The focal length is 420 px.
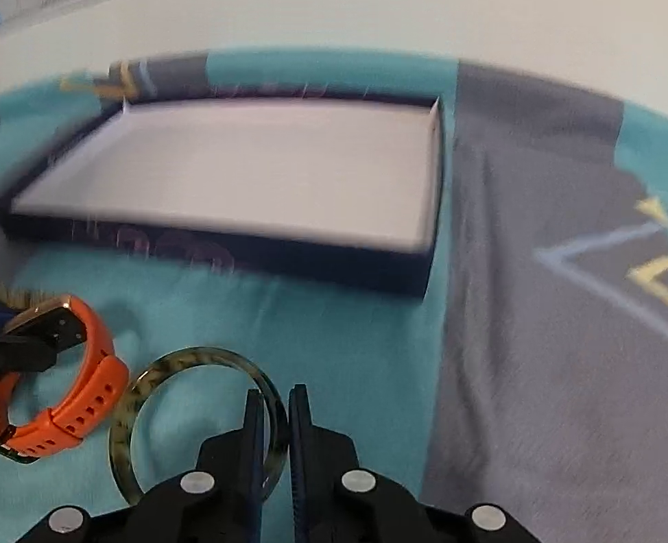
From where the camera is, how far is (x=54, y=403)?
152 mm

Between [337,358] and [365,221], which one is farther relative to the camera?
[365,221]

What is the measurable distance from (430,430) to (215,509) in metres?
0.097

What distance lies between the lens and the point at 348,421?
150 millimetres

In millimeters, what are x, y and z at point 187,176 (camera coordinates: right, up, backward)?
(-102, 69, -281)

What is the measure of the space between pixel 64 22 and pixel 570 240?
0.600 metres

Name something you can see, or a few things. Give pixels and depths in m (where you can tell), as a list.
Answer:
- navy tray (243,249): 0.196 m
- mottled green-brown bangle (160,371)

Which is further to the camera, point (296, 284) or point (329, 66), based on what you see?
point (329, 66)

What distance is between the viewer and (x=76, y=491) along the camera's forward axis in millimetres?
123

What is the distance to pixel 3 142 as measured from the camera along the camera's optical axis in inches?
16.03

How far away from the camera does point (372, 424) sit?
0.149 m

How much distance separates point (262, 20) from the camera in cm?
37.1

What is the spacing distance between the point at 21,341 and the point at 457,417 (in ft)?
0.566

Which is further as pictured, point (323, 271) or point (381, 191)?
point (381, 191)

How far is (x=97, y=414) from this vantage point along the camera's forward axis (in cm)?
12.0

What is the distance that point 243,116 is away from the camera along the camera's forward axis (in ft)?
1.126

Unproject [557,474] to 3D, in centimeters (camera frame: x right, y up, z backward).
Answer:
(8.6, -7.2, -12.7)

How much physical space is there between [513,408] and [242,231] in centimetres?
13.9
